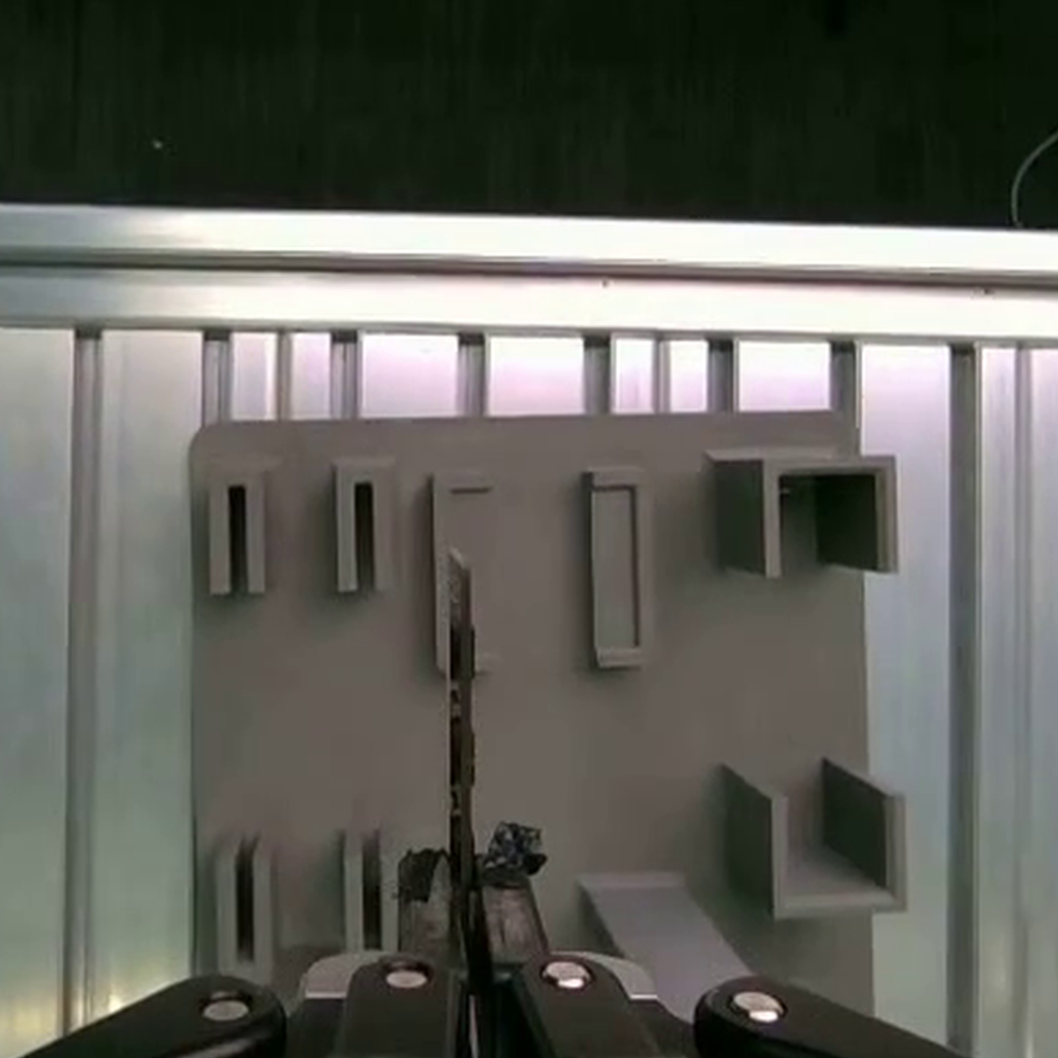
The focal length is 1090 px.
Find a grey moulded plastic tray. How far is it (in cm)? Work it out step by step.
Pixel: (672, 693)
Edges: (197, 714), (865, 708)
Size in pixels = √((865 - 197)² + (714 - 708)²) = 668 px
Physical size ≈ 20.5 cm
Depth = focal length × physical size / size in pixels = 1090 × 20.5 / 668 = 33.5 cm
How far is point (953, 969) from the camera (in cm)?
34.2
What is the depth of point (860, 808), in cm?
30.7
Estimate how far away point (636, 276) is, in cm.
34.0
